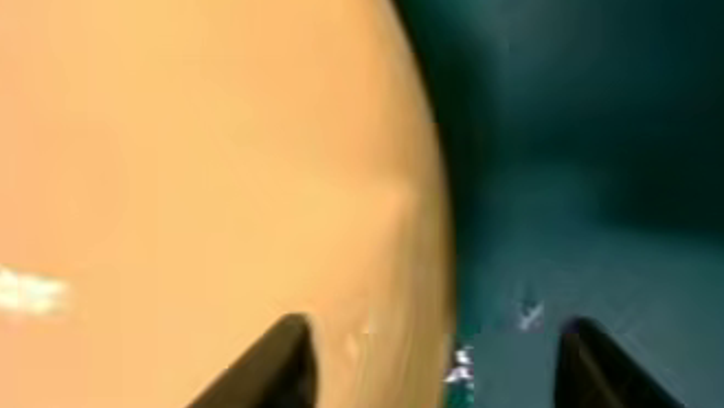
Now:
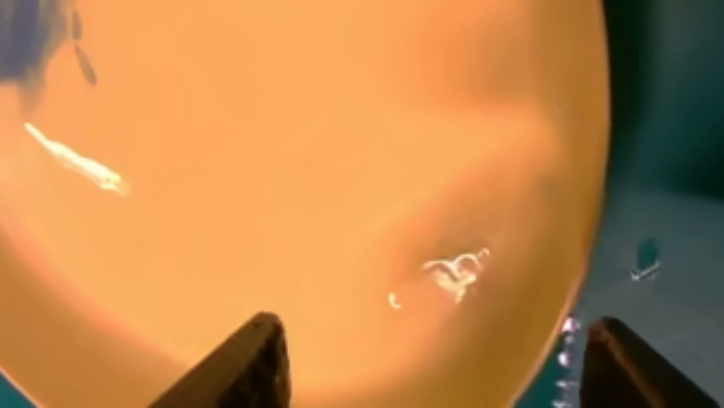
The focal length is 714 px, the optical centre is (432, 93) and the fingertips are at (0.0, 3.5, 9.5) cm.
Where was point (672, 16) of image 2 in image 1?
[509, 61]
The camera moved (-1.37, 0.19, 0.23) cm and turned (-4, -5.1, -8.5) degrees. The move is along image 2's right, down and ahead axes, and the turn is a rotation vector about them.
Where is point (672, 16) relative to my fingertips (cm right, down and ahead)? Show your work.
In image 1: (509, 61)
Lens distortion: small
Corrected for the turn = (509, 61) rotated by (4, 5.1, 8.5) degrees = (582, 27)
Parallax in x = 582 - 672 = -90 px
Pixels from centre = 582 - 432 = 150 px
Depth = (focal length * move right - pixels from centre * move ahead) / parallax = (714 * (-1.37) - 150 * 0.23) / (-90) = (-978.18 - 34.5) / (-90) = -1012.68 / (-90) = 11.3 cm
Right of the camera = (x - centre x) * depth / focal length = (672 - 432) * 11.3 / 714 = 3.8 cm
Down from the camera = (y - centre y) * depth / focal length = (16 - 93) * 11.3 / 714 = -1.2 cm
From the fingertips = (right, down, depth) - fingertips = (3.8, -1.2, 11.3) - (0.0, 3.5, 9.5) = (3.8, -4.7, 1.8) cm
Is that point where the fingertips would close? no
